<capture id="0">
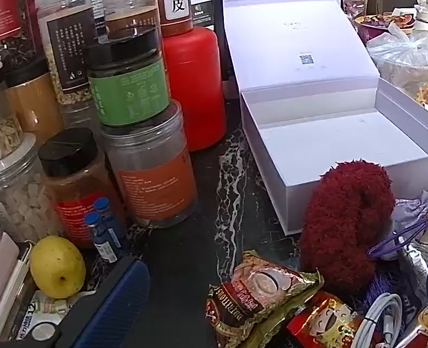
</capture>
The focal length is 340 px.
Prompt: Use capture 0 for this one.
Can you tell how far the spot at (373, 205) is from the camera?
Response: 239 millimetres

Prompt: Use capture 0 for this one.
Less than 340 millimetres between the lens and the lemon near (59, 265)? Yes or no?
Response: yes

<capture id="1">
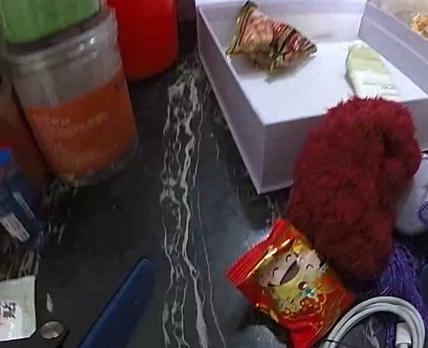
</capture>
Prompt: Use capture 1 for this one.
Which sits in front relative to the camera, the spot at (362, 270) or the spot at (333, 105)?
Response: the spot at (362, 270)

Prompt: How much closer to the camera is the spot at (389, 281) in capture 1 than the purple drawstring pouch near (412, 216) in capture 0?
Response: 80 millimetres

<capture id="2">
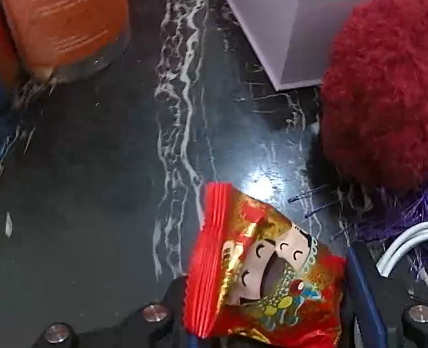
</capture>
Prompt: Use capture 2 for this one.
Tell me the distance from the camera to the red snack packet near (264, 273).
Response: 93 millimetres

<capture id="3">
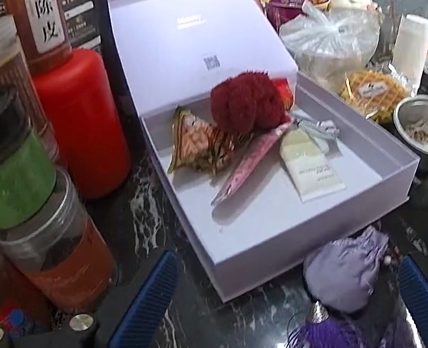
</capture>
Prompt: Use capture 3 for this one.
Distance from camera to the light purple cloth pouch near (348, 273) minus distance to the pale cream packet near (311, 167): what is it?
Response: -117 millimetres

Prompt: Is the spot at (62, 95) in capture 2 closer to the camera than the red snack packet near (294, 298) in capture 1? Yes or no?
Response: no

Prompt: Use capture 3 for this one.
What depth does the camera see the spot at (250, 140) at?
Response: 393 millimetres

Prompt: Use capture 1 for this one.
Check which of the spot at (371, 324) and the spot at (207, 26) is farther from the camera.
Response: the spot at (207, 26)

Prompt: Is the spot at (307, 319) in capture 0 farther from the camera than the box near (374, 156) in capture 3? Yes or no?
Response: no

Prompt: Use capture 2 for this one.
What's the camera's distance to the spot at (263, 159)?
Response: 157 millimetres

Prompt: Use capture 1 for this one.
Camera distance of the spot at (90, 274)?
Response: 196 millimetres

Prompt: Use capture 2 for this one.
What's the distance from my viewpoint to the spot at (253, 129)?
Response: 168 millimetres

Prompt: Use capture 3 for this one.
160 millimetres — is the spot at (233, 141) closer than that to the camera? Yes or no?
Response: no

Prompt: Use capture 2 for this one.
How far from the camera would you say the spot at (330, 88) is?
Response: 129 millimetres

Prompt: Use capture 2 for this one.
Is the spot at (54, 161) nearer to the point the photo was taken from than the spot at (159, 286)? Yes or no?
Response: no

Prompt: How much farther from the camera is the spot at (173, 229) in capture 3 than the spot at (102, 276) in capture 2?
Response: 211 millimetres

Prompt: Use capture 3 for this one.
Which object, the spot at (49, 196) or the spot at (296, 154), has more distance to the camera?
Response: the spot at (296, 154)

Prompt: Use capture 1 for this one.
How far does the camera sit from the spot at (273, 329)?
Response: 165 millimetres

